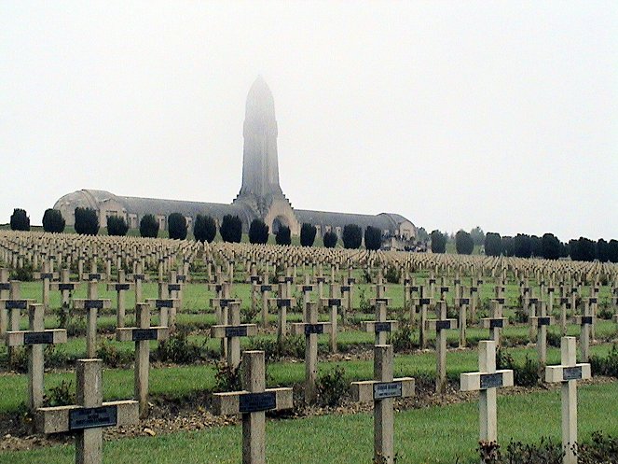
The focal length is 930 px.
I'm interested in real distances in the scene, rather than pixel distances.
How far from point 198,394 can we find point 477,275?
80.1ft

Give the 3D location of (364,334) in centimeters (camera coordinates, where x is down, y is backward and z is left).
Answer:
(181, -1647, -99)

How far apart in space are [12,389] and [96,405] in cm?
503

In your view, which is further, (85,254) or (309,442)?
(85,254)

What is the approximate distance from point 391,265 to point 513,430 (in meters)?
29.0

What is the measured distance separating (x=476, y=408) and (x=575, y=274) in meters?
25.4

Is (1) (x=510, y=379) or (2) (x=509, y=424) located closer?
(1) (x=510, y=379)

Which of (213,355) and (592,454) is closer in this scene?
(592,454)

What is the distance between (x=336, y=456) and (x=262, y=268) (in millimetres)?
23471

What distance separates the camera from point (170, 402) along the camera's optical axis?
10.2 meters

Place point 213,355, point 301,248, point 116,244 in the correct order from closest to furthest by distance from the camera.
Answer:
point 213,355, point 116,244, point 301,248

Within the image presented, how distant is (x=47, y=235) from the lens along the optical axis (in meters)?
45.7

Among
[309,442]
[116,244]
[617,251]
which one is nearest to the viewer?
[309,442]

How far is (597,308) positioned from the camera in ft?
70.8

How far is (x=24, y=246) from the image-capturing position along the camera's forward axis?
3344 cm

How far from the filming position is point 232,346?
1056 centimetres

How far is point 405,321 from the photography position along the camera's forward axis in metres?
17.7

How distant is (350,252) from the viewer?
1948 inches

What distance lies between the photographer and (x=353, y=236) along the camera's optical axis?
7288 centimetres

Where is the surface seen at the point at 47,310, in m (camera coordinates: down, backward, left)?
(1.42, -16.92, 4.74)

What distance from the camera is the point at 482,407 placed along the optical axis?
24.6 ft

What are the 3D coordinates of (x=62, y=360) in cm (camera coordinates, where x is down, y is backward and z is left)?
(170, -1238, 326)

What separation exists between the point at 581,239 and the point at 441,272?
25.4 metres
